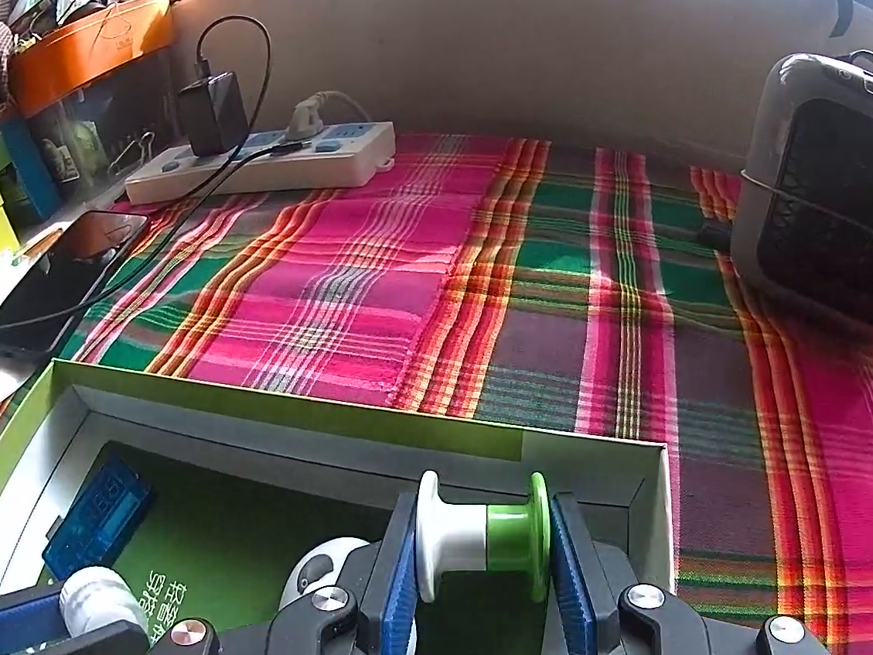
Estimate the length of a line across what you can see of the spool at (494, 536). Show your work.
Physical size ~ 3.0 cm
Endpoints: (416, 536), (549, 536)
Size in pixels = 549 - 416 = 133 px
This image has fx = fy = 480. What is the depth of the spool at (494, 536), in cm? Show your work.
Depth = focal length * physical size / size in pixels = 480 * 3.0 / 133 = 10.8 cm
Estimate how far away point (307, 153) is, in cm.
29.0
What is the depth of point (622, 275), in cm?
22.4
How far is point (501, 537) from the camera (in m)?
0.105
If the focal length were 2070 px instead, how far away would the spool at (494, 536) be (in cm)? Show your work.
Depth = focal length * physical size / size in pixels = 2070 * 3.0 / 133 = 46.7 cm
